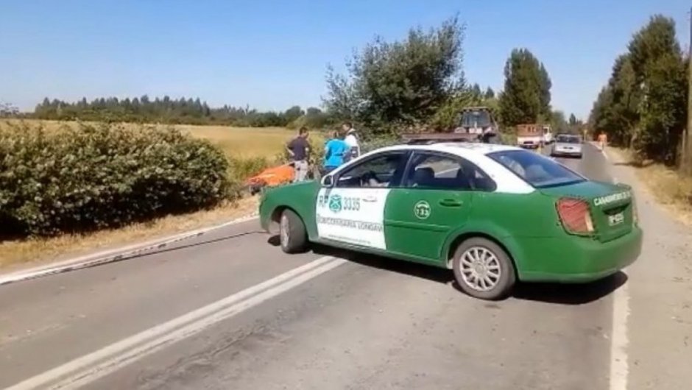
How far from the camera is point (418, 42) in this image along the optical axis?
28.4 metres

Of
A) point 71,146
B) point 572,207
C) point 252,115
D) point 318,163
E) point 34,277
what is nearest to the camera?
point 572,207

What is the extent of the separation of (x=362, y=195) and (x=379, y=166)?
1.26ft

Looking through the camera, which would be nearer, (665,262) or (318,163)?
(665,262)

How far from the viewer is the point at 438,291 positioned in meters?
6.29

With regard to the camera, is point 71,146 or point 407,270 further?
point 71,146

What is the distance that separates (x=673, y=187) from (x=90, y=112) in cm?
1507

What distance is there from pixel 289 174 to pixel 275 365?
39.2 feet

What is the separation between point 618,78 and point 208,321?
6362 cm

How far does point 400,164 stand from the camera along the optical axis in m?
6.77

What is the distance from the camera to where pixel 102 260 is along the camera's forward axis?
7.95m

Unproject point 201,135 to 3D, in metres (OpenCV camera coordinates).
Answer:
(-3.25, -1.35, 13.64)

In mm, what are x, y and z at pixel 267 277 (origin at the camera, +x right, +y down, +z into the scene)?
(-884, 934, 6852)

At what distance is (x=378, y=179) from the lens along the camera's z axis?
23.1 feet

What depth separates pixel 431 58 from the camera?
28.3 meters

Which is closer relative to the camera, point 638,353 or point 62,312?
point 638,353

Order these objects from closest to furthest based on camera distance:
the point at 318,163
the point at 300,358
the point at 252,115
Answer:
the point at 300,358, the point at 318,163, the point at 252,115

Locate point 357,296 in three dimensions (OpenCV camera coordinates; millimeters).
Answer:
(114, 1018, 6066)

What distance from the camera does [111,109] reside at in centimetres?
1077

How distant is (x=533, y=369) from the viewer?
13.8 ft

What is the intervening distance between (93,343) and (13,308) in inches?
61.7

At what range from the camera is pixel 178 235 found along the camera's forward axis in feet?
32.6

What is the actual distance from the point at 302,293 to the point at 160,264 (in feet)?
7.97
